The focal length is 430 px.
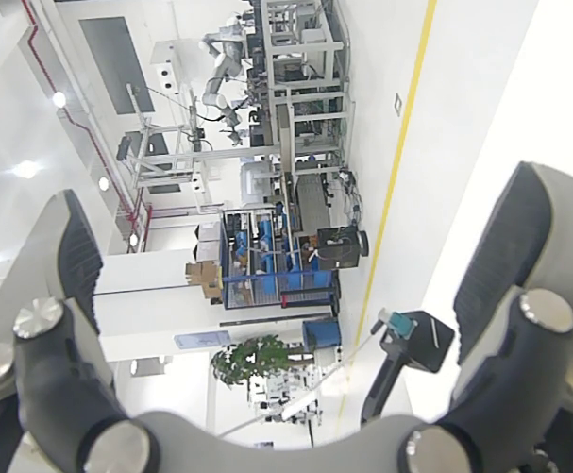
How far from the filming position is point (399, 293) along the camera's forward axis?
3273mm

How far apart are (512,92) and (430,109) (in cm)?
202.7

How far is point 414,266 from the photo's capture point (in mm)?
2867

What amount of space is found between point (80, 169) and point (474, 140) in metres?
9.237

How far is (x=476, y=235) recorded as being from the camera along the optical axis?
0.499 m

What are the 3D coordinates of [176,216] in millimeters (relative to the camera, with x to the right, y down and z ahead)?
(-2337, -524, 9060)

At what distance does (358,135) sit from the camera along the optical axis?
12.875 ft

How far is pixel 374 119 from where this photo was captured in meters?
3.329

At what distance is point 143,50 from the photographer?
8.429 metres

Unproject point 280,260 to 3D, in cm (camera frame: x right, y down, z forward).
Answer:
(-7.7, 25.5, 612.8)

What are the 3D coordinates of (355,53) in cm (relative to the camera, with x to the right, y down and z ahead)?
(63.3, -169.1, 360.2)

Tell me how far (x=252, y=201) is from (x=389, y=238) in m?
1.986

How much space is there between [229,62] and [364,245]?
88.49 inches

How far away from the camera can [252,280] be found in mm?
6056

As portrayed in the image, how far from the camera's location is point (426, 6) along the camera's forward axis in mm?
2049

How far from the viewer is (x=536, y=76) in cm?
33.4

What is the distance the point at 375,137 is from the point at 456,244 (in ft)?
9.708
